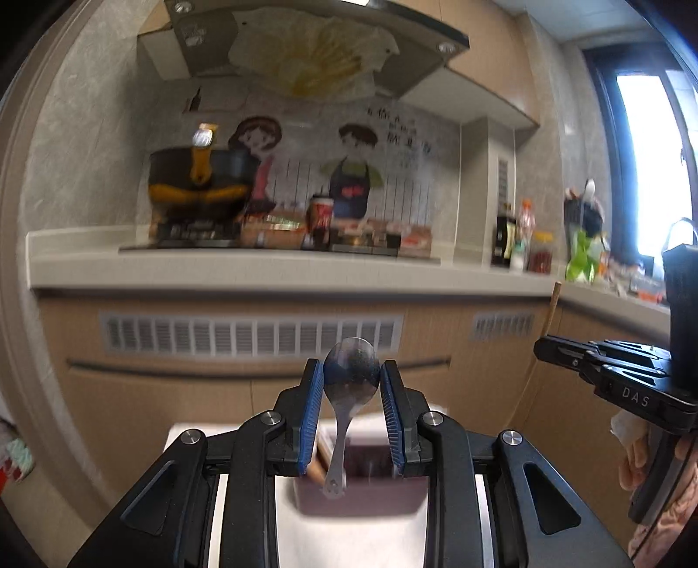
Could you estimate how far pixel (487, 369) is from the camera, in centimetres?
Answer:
~64.5 cm
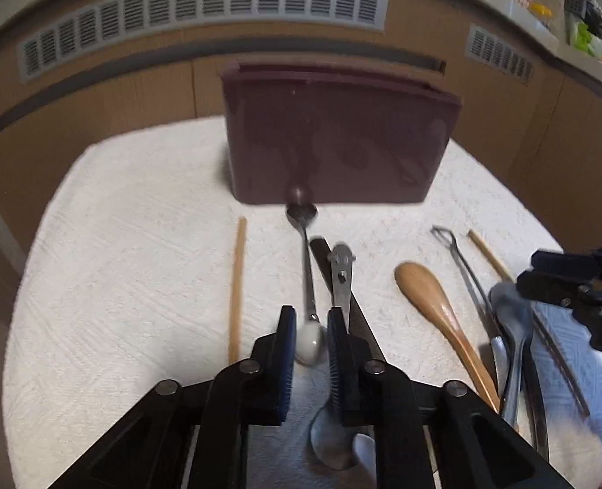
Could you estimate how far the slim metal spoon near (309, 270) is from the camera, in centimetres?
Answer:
~17.4 cm
